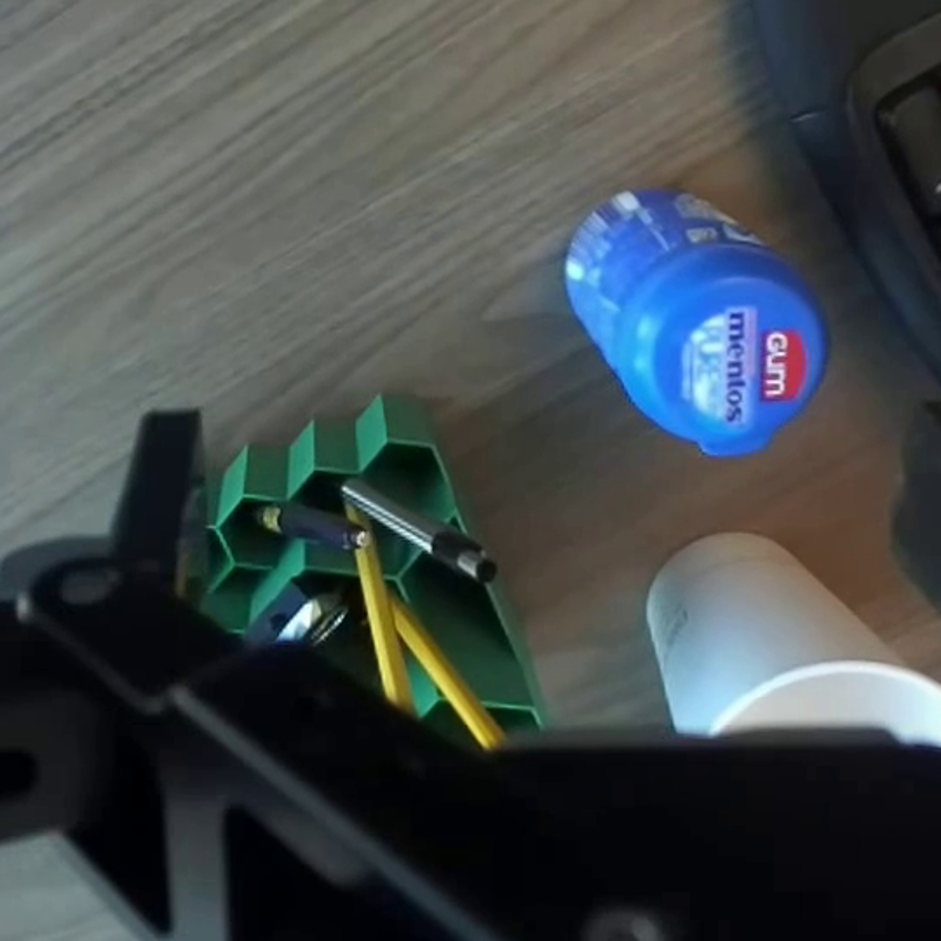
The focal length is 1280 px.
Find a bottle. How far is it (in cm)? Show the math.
Pixel: (694, 323)
Opposite edges: (622, 386), (764, 244)
Apparent span = sqrt((764 - 622)^2 + (386 - 244)^2) = 201 px
Real span ≈ 5.4 cm
Depth = focal length * real span / apparent span = 1280 * 5.4 / 201 = 34.4 cm
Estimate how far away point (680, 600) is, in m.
0.443
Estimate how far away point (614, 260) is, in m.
0.380
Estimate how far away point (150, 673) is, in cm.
9.8
